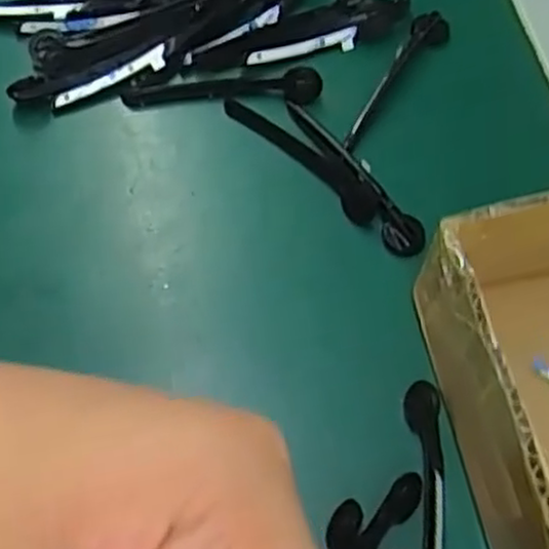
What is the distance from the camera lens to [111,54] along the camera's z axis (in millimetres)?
289

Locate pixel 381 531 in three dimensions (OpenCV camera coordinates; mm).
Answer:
(32, 76, 220)

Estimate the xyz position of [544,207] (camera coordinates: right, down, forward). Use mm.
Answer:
(76, -19, 213)

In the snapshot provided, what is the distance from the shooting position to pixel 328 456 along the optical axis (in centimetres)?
22.9

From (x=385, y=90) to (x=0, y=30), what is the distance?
6.01 inches

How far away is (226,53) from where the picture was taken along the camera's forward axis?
29.2 cm

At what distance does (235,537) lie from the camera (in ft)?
0.370

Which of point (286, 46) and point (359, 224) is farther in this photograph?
point (286, 46)

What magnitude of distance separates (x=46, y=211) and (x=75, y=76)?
53 mm

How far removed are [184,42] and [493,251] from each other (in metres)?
0.143

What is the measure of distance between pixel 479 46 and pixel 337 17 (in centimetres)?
5.8

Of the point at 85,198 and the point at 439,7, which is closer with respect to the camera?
the point at 85,198

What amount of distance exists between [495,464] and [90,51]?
20.9 cm

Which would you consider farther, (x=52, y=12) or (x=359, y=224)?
(x=52, y=12)

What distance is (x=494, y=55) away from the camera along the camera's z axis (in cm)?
30.2

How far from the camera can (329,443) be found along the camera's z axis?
231mm

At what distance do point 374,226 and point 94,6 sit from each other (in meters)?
0.141

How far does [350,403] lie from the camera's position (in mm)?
238

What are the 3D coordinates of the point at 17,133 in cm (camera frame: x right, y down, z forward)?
(-9.7, -5.3, 28.7)

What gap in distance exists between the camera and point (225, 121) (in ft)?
0.941

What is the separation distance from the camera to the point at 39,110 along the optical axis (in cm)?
28.6
